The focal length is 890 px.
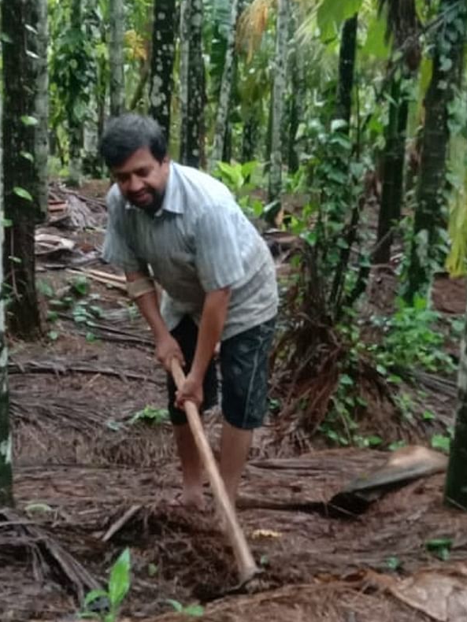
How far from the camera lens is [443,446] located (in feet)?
17.1

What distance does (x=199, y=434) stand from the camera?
12.1 feet

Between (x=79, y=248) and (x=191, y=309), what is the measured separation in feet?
15.3

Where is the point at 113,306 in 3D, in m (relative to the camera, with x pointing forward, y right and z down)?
(7.34, -0.99, -0.03)

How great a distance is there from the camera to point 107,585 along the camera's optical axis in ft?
10.7

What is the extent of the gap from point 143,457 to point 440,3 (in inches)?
146

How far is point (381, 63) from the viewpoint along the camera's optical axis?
24.5ft

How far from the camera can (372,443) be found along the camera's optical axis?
5.60 meters

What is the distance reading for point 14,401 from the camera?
5.29 m

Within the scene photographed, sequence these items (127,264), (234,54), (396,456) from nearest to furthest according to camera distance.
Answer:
(127,264) < (396,456) < (234,54)

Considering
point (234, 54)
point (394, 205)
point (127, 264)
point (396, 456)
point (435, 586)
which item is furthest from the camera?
point (234, 54)

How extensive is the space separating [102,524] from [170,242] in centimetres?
123

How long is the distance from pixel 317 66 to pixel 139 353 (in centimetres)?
807

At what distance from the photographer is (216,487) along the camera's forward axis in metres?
3.57

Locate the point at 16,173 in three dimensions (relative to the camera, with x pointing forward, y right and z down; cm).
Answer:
(580, -140, -88)

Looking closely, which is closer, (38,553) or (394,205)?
(38,553)

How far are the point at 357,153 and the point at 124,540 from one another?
329cm

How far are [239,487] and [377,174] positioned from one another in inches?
105

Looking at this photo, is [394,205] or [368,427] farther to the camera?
[394,205]

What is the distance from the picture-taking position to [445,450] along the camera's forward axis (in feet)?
16.7

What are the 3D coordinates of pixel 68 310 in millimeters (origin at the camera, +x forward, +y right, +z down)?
(7029, -1289, -1)

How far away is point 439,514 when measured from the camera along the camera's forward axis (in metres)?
4.01

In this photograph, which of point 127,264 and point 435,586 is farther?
point 127,264
